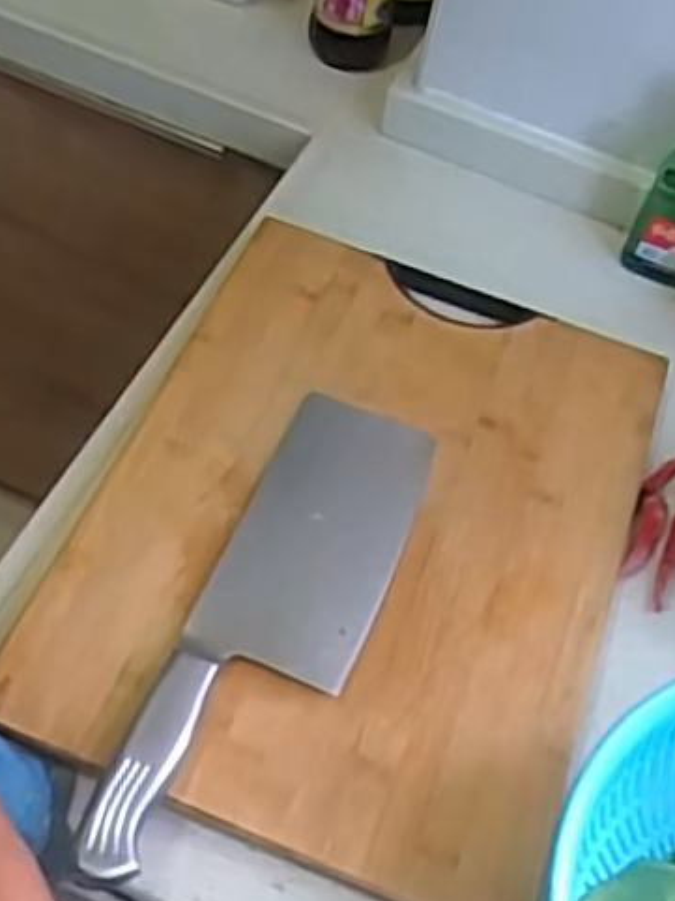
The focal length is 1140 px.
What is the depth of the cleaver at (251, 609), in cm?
57.0
